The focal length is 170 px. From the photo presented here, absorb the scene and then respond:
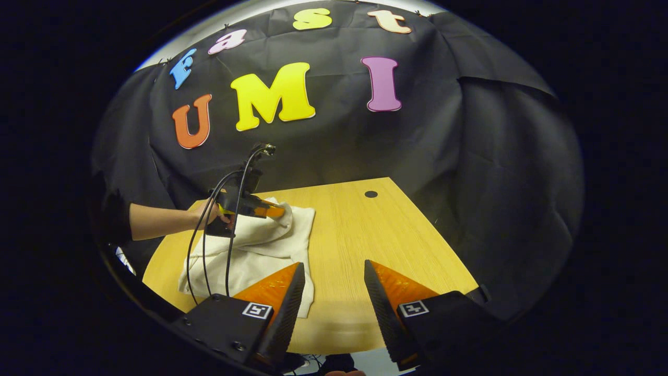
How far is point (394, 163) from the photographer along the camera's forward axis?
78.7 cm

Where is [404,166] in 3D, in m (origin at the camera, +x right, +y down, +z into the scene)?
(0.343, -0.142, 0.775)

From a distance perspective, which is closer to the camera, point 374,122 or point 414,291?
point 414,291

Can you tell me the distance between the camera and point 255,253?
41.8 centimetres

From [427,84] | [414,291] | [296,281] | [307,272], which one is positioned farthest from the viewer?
[427,84]

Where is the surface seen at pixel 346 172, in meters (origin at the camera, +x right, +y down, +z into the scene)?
(0.055, -0.109, 0.801)

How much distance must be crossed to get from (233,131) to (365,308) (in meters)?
0.88

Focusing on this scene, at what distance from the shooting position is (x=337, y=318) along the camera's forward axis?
24.5cm

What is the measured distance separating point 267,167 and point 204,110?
51.1 cm

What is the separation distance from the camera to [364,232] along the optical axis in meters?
0.50

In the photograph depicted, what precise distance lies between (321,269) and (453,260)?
13.82 inches

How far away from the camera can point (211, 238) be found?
46.5 centimetres

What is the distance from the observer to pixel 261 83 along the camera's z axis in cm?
52.5

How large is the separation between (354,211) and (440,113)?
25.45 inches

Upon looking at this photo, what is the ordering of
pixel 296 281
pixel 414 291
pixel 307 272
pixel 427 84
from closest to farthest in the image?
pixel 414 291, pixel 296 281, pixel 307 272, pixel 427 84

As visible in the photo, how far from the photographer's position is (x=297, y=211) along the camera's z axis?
0.61 m

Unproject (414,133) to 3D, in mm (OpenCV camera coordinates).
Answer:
(375, -315, 691)

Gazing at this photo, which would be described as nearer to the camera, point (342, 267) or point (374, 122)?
point (342, 267)

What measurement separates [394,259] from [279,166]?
64.1cm

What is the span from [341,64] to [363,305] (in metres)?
0.90

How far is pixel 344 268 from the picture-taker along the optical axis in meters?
0.38

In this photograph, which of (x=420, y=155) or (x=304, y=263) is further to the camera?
(x=420, y=155)

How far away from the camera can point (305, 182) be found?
808 millimetres
